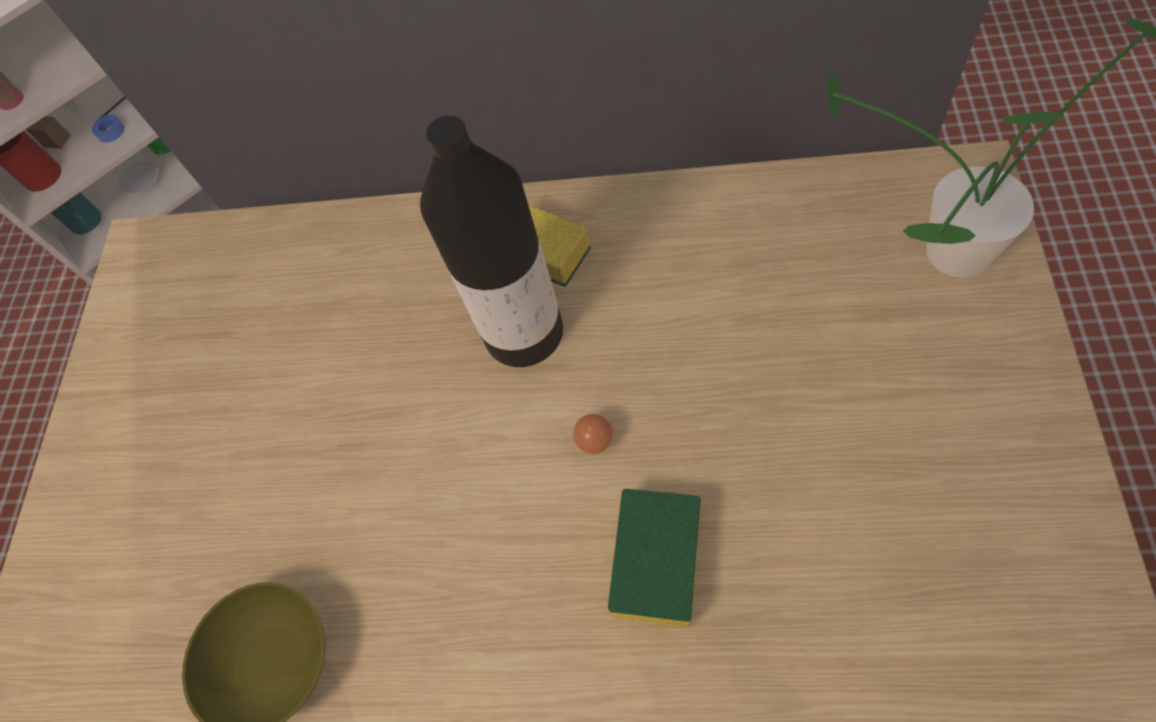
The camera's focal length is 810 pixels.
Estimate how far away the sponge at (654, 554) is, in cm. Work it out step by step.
True size ~ 11.5 cm
Opposite edges: (648, 622), (661, 492)
Apparent size = sqrt((661 - 648)**2 + (622 - 492)**2) = 131 px
Depth = focal length * true size / apparent size = 810 * 11.5 / 131 = 71.1 cm
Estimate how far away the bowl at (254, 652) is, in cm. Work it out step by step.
True size ~ 12.4 cm
Opposite edges: (185, 652), (324, 652)
Apparent size = 324 - 185 = 139 px
Depth = focal length * true size / apparent size = 810 * 12.4 / 139 = 72.3 cm
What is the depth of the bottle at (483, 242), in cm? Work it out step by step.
True size ~ 8.3 cm
Opposite edges: (445, 261), (532, 219)
Apparent size = sqrt((532 - 445)**2 + (261 - 219)**2) = 97 px
Depth = focal length * true size / apparent size = 810 * 8.3 / 97 = 69.3 cm
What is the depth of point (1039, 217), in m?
1.77
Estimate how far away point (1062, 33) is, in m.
1.99
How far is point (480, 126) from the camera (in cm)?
115.1
